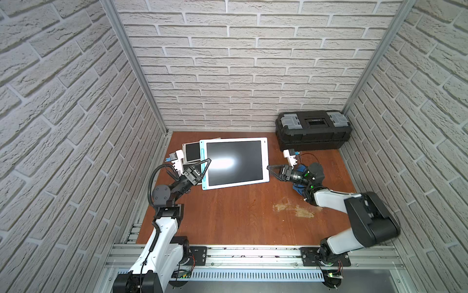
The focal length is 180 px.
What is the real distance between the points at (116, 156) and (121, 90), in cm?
29.8
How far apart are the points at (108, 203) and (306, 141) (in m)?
1.01
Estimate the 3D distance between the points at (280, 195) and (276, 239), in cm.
21.2
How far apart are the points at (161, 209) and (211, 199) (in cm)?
33.5
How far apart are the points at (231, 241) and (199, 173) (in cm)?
37.8
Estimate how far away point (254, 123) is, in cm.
122.4
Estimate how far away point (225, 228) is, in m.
0.83
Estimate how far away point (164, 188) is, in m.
0.55
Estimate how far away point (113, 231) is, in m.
0.77
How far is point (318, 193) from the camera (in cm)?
65.9
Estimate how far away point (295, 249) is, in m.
0.79
